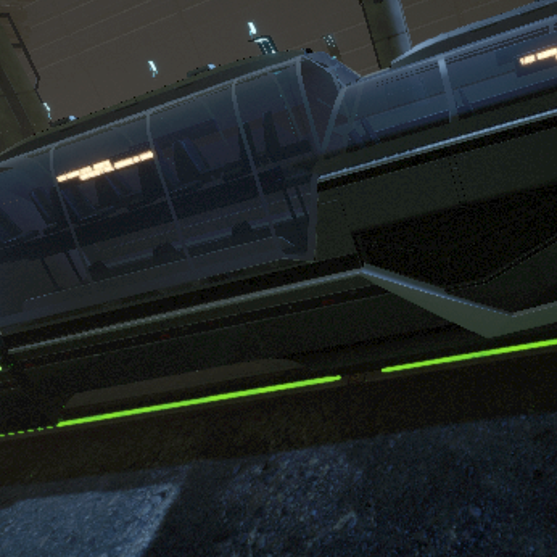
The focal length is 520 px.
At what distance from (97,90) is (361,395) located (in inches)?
931

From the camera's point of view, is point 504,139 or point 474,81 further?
point 474,81

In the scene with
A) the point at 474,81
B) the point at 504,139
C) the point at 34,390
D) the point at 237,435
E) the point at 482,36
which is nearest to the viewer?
the point at 504,139

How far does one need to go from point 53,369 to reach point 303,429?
15.3 ft

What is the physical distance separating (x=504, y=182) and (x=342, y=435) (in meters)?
5.01

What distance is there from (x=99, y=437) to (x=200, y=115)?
58.7 feet

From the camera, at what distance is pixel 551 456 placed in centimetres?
680

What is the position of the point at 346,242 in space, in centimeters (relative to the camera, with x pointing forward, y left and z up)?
(729, -101, 54)

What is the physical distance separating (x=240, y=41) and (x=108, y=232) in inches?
722

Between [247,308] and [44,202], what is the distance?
17.4 feet

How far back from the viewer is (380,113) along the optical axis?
2330cm

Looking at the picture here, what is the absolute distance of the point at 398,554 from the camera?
21.4 ft

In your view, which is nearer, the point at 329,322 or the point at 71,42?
the point at 329,322

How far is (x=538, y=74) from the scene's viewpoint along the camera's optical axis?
7.89 m

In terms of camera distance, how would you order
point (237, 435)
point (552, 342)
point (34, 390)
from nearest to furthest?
point (552, 342), point (237, 435), point (34, 390)

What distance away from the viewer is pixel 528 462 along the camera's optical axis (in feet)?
22.5

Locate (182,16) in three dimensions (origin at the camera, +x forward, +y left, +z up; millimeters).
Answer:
(23995, 4390, 12355)

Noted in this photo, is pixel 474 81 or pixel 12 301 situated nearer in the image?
pixel 12 301

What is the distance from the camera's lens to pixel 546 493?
637cm

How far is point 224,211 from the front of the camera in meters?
24.6

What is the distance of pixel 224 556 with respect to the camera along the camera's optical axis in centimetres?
764

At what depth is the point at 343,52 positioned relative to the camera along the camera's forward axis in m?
22.6

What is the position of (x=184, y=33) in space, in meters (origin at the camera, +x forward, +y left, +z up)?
(24.32, 4.36, 11.74)
